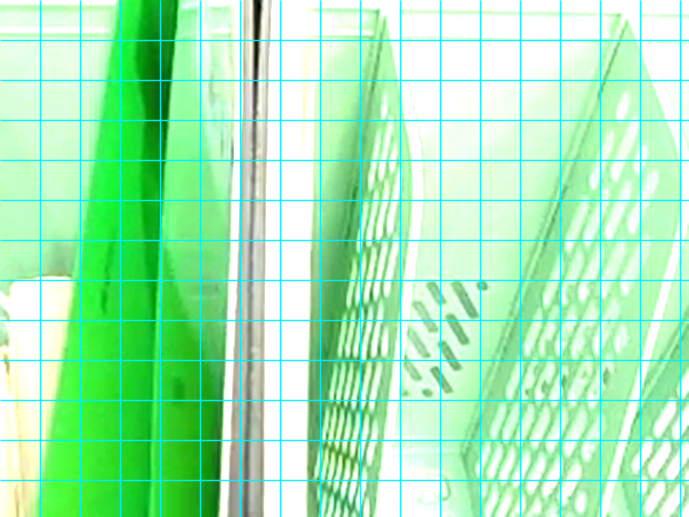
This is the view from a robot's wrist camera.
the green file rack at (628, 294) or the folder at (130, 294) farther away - the green file rack
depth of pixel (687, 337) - 52.7 centimetres
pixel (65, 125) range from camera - 40.3 centimetres
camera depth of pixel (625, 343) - 39.6 centimetres
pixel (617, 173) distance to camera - 40.7 centimetres
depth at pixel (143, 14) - 30.8 centimetres
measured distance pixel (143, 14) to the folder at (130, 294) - 8.6 centimetres
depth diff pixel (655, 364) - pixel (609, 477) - 14.8 centimetres
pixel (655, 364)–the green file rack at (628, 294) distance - 16.6 centimetres
